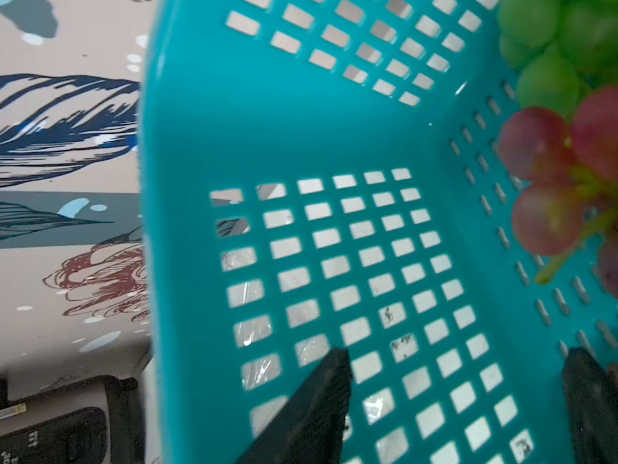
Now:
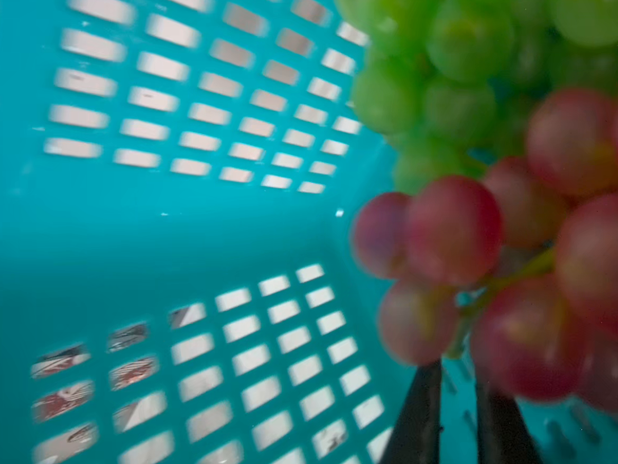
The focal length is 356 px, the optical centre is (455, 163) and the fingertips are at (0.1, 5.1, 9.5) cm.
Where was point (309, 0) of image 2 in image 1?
out of view
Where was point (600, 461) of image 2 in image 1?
out of view
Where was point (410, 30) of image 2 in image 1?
out of view
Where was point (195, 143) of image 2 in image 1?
[333, 37]
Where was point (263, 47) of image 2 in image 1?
out of view
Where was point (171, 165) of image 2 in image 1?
[310, 55]
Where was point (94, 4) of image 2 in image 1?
out of view
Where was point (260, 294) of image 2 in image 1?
[365, 183]
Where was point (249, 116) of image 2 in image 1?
[380, 20]
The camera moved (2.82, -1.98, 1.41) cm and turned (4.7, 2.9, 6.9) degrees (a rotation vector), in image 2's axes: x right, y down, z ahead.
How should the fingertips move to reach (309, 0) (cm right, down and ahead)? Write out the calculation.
Match in image 1: out of view, so can't triangulate
Estimated depth ≈ 10.1 cm
Right of the camera ≈ -4.2 cm
Down from the camera ≈ -4.3 cm
Offset = (right, down, depth) - fingertips = (-4.2, -4.3, 10.1) - (0.1, 5.1, 9.5) = (-4.3, -9.4, 0.6) cm
Between the fingers? no
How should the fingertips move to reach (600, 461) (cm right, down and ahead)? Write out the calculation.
Match in image 1: out of view, so can't triangulate
Estimated depth ≈ 9.3 cm
Right of the camera ≈ 3.8 cm
Down from the camera ≈ 7.2 cm
Offset = (right, down, depth) - fingertips = (3.8, 7.2, 9.3) - (0.1, 5.1, 9.5) = (3.7, 2.1, -0.2) cm
Between the fingers? no
